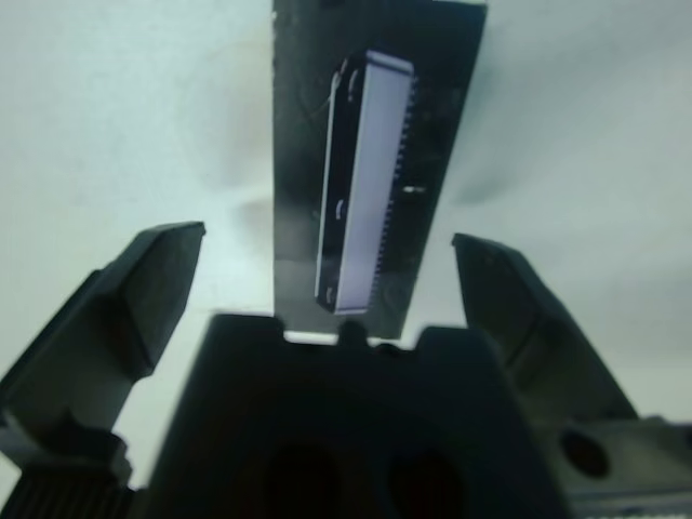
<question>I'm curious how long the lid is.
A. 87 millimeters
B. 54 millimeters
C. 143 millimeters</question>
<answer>A</answer>
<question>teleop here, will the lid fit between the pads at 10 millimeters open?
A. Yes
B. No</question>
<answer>B</answer>
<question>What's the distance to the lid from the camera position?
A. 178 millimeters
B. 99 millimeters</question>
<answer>B</answer>
